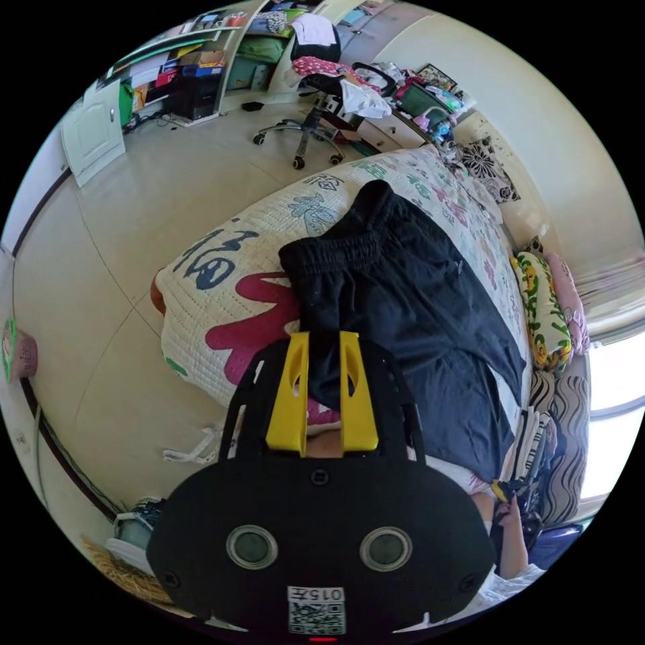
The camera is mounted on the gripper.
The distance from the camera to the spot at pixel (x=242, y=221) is 22.7 centimetres.
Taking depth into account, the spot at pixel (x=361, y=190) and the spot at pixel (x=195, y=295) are 34.1 centimetres apart.
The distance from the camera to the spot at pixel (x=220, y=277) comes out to 19.2 centimetres.
